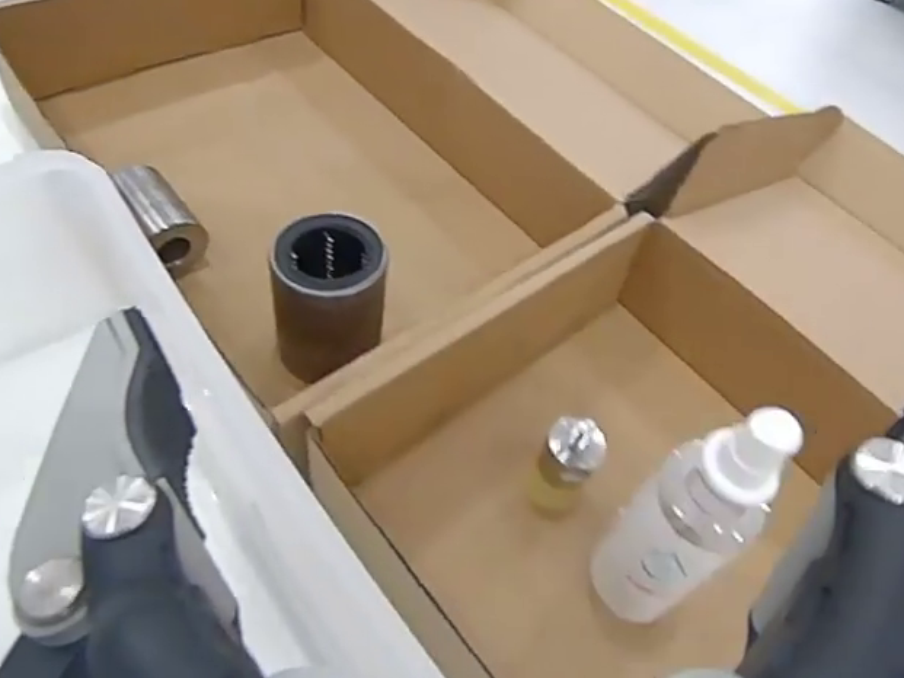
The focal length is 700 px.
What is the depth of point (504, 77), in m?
0.454
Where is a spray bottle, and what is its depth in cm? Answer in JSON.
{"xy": [695, 512], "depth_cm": 23.0}
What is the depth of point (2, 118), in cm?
41.5
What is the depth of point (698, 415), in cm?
37.4
